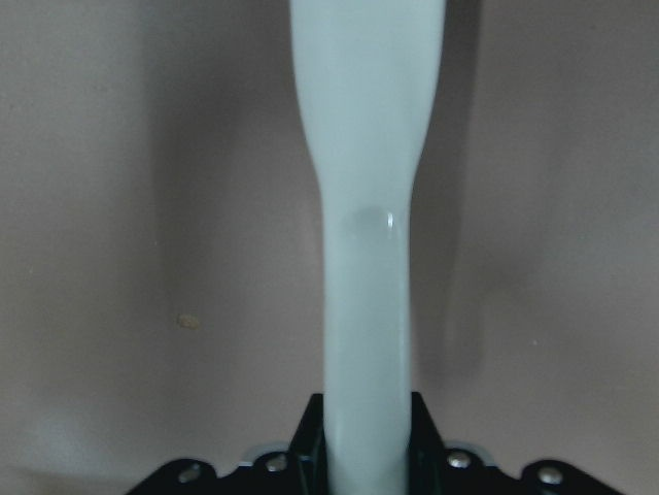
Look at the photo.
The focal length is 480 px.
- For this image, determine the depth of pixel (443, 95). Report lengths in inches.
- 6.9 inches.
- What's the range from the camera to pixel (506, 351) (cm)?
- 20.9 centimeters.
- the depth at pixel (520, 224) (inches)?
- 7.5 inches.
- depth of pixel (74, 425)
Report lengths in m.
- 0.232 meters.
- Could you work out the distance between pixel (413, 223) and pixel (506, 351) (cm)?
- 7.2 centimeters.
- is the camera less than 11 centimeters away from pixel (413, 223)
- No.
